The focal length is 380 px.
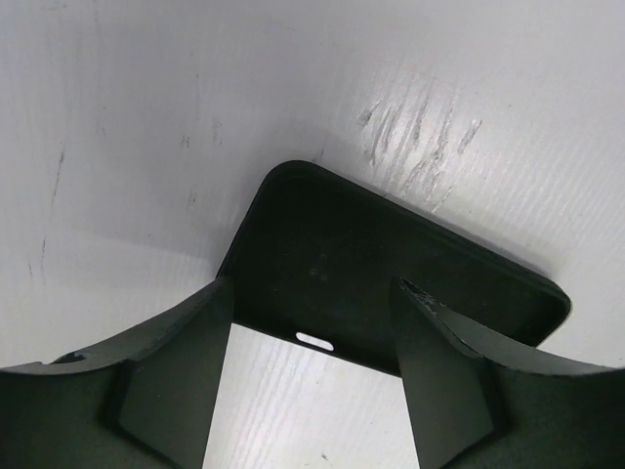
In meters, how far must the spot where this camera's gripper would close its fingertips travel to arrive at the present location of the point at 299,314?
0.03

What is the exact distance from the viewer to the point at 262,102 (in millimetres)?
129

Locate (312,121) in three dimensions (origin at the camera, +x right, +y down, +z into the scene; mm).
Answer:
(-1, -41, 134)

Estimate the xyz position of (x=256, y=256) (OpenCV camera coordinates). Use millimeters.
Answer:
(-24, 6, 155)

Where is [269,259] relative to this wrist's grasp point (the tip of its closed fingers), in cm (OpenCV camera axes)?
(-1.7, -0.9, 0.7)

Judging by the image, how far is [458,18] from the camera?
0.397ft

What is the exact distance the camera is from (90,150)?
13.3 cm

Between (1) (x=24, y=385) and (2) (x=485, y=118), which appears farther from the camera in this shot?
(2) (x=485, y=118)

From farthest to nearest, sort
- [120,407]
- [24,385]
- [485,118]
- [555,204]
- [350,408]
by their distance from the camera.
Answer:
[350,408] → [555,204] → [485,118] → [120,407] → [24,385]

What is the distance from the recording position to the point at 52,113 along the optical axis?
0.413 feet

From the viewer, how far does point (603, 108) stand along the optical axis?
0.14m

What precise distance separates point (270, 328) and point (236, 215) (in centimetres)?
5.8

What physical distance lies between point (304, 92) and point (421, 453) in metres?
0.12

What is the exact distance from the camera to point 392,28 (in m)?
0.12

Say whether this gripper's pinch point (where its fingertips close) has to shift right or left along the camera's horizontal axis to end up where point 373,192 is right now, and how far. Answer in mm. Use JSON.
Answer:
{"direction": "right", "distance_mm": 24}

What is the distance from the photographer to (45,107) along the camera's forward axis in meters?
0.12

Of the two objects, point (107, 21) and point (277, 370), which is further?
point (277, 370)

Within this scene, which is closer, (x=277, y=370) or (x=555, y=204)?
(x=555, y=204)

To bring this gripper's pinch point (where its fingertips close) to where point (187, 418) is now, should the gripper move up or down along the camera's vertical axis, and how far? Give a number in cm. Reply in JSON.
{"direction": "down", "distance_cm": 2.8}

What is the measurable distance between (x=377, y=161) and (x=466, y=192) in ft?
0.13

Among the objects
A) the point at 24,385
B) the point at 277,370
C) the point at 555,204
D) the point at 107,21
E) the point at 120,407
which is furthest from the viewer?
the point at 277,370

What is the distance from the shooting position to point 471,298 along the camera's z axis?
0.17m

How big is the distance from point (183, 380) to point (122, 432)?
0.03m

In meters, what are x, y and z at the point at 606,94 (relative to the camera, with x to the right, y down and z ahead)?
(0.106, -0.053, 0.137)

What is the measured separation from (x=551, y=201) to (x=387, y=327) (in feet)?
0.29

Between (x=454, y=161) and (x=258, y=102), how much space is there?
0.08 metres

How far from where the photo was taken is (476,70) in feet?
0.43
